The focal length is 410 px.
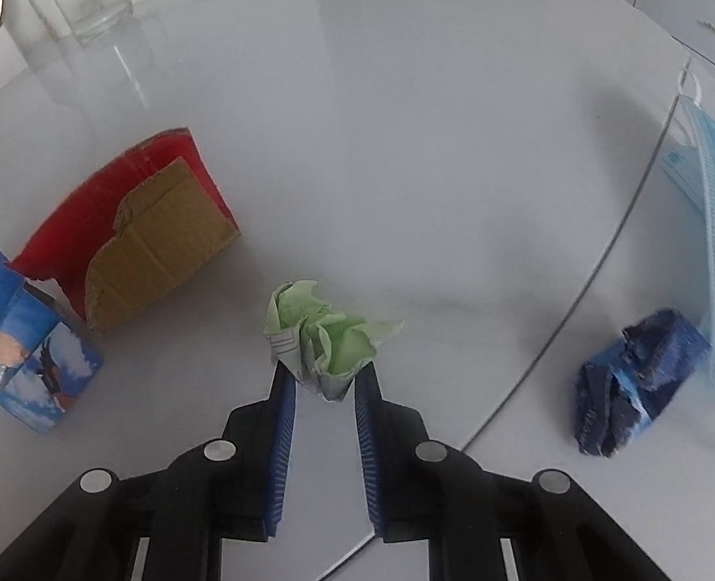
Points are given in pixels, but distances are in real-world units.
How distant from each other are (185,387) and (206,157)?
129mm

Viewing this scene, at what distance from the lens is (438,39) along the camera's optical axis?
0.245m

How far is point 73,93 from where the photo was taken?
28.1cm

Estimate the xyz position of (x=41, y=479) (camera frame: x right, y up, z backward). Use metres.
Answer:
(-0.140, -0.089, -0.127)

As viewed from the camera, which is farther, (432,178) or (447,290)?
(432,178)

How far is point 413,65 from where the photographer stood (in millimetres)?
230

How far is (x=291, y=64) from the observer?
243 mm

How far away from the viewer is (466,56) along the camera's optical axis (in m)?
0.233

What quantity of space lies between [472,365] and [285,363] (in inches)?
2.74

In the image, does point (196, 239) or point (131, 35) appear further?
point (131, 35)

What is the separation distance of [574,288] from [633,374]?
4.7 cm

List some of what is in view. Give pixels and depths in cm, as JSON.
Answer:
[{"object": "crumpled dark blue wrapper", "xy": [631, 384], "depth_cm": 11.4}, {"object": "crumpled green paper ball", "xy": [325, 334], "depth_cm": 10.9}]

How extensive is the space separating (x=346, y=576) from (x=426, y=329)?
0.094 meters

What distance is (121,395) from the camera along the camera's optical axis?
145 millimetres

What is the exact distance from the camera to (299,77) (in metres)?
0.234

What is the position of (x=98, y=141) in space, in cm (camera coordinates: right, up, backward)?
(-18.3, 10.6, -23.2)

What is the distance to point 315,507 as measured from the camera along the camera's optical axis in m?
0.123

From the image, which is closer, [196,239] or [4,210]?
[196,239]
